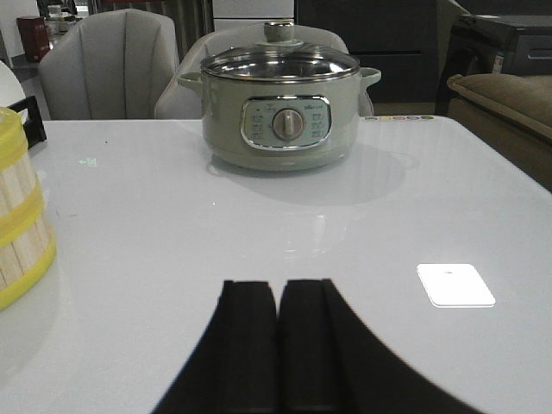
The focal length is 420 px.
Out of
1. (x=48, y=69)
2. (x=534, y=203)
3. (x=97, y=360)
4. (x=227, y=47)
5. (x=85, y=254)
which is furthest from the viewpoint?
(x=48, y=69)

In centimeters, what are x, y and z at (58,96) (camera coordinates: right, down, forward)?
(-72.1, -33.8, 143.7)

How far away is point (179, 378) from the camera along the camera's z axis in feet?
0.256

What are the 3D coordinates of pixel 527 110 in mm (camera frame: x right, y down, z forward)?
(735, -249, 1239)

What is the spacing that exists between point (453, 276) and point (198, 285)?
0.243 m

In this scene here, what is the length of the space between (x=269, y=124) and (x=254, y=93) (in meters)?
0.044

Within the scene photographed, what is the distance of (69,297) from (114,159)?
33.5 cm

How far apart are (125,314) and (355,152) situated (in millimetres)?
461

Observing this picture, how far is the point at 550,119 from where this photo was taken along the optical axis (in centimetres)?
114.5

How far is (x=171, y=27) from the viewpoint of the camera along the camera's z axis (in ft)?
4.606

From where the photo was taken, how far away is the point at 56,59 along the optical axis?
1.405 meters

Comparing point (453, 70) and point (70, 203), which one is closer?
point (70, 203)

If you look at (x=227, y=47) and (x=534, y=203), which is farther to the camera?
(x=227, y=47)

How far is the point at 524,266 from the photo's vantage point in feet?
1.398

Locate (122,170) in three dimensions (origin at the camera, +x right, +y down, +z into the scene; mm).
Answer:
(-226, -40, 642)

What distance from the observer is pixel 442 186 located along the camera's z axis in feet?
1.925

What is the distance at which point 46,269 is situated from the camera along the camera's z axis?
0.420 m

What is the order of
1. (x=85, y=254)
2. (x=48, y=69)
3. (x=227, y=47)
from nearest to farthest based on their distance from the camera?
(x=85, y=254) → (x=227, y=47) → (x=48, y=69)

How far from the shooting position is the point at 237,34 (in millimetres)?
1010

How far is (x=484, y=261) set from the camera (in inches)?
17.00

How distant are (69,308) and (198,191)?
24.2cm

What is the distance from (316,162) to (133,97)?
3.532ft

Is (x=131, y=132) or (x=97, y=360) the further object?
(x=131, y=132)
